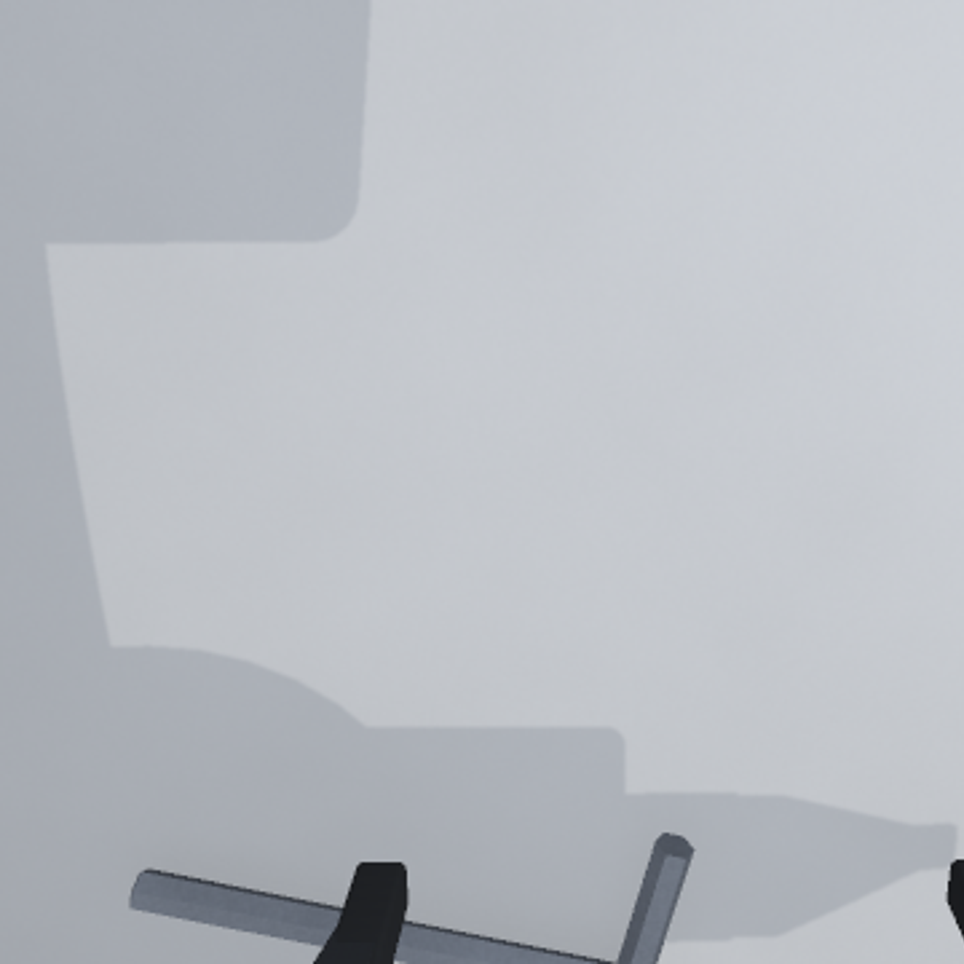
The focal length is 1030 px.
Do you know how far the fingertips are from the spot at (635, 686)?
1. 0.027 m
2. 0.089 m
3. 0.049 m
1
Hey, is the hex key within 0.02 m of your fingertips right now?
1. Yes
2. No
2
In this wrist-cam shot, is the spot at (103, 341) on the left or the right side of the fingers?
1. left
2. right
1
